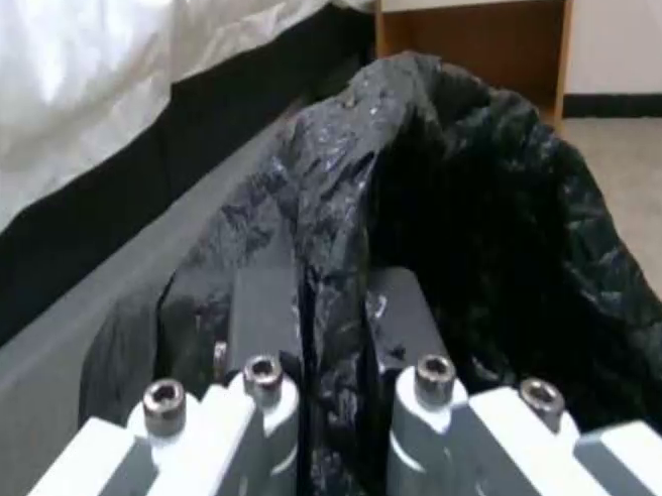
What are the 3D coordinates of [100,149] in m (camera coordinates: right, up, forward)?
(-0.235, 0.075, 0.479)

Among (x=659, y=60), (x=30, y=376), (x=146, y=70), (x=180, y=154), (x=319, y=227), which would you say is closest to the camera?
(x=319, y=227)

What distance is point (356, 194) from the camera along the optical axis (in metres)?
0.125

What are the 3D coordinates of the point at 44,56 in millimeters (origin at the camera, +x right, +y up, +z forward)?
(-248, 125, 402)

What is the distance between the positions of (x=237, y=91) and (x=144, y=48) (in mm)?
309

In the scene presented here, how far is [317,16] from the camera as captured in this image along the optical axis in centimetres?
107.7

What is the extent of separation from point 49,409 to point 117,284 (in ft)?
0.409

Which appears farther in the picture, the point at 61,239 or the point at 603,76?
the point at 603,76

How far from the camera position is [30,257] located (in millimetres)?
458

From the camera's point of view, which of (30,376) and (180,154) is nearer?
(30,376)

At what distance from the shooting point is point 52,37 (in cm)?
40.7

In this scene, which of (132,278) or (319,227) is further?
(132,278)

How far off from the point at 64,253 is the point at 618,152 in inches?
46.87

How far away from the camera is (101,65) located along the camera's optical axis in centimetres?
45.0

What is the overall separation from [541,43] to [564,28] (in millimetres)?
177

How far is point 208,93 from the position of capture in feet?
2.373

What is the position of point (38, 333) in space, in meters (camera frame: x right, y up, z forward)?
(-0.294, -0.064, 0.462)

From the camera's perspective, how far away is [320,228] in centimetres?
12.4

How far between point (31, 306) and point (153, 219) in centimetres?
19.2

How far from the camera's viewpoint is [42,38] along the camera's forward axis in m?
0.399

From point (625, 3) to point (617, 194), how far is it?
47.4 cm

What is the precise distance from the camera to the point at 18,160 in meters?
0.406

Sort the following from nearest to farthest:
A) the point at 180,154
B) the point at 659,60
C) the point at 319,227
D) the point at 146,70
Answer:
the point at 319,227 → the point at 146,70 → the point at 180,154 → the point at 659,60
